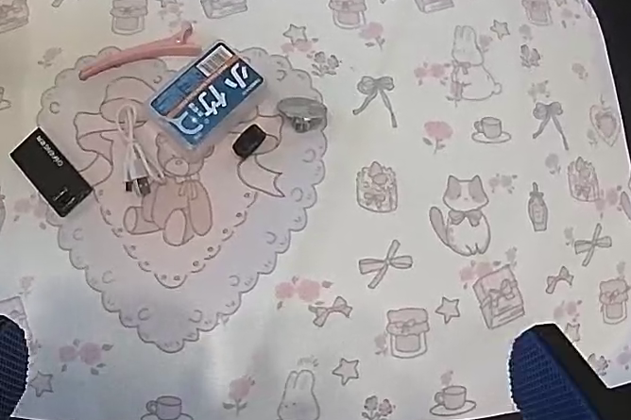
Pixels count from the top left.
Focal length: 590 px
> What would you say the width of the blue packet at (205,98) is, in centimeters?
7.7 cm
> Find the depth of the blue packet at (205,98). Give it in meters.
0.416 m
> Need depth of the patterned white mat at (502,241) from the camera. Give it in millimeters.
424 mm
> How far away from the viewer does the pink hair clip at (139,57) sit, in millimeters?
453 mm
